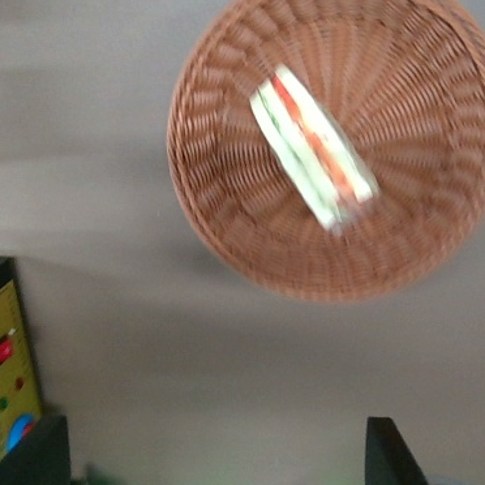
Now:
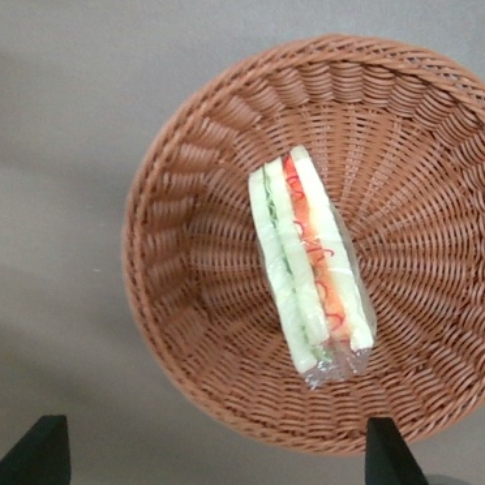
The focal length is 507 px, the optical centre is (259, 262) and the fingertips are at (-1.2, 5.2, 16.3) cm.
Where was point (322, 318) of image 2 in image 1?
[331, 184]
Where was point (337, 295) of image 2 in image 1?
[337, 166]
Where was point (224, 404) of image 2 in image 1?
[284, 283]
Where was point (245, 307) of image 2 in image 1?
[278, 205]
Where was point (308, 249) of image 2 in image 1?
[308, 142]
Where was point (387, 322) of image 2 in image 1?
[393, 184]
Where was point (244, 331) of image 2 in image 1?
[284, 224]
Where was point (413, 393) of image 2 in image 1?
[427, 233]
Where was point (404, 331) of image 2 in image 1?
[408, 187]
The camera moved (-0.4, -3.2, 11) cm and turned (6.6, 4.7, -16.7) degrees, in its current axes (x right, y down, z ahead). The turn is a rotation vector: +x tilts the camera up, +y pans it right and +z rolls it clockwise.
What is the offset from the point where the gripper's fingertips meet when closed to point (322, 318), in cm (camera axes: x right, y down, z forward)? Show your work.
Same point in image 1: (331, 184)
Lens distortion: small
Without the rotation = (331, 184) rotated by (-6.6, -4.7, 16.7) degrees = (300, 260)
Shift in y = 260 - 318 = -58 px
Pixels from centre = 260 - 262 = -2 px
Depth = (focal length * move down - pixels from centre * move ahead) / shift = (507 * (-3.2) - (-2) * 11) / (-58) = (-1622.4 - (-22)) / (-58) = -1600.4 / (-58) = 27.6 cm
Right of the camera = (x - centre x) * depth / focal length = (322 - 259) * 27.6 / 507 = 3.4 cm
Down from the camera = (y - centre y) * depth / focal length = (318 - 262) * 27.6 / 507 = 3.0 cm
From the fingertips = (right, down, depth) - fingertips = (3.4, 3.0, 27.6) - (-1.2, 5.2, 16.3) = (4.6, -2.2, 11.3) cm
Between the fingers? no
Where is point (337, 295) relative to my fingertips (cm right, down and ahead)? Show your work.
Same point in image 1: (337, 166)
Lens distortion: small
Without the rotation = (337, 166) rotated by (-6.6, -4.7, 16.7) degrees = (310, 245)
Shift in y = 245 - 295 = -50 px
Pixels from centre = 245 - 262 = -17 px
Depth = (focal length * move down - pixels from centre * move ahead) / shift = (507 * (-3.2) - (-17) * 11) / (-50) = (-1622.4 - (-187)) / (-50) = -1435.4 / (-50) = 28.7 cm
Right of the camera = (x - centre x) * depth / focal length = (337 - 259) * 28.7 / 507 = 4.4 cm
Down from the camera = (y - centre y) * depth / focal length = (295 - 262) * 28.7 / 507 = 1.9 cm
From the fingertips = (right, down, depth) - fingertips = (4.4, 1.9, 28.7) - (-1.2, 5.2, 16.3) = (5.6, -3.3, 12.4) cm
Between the fingers? no
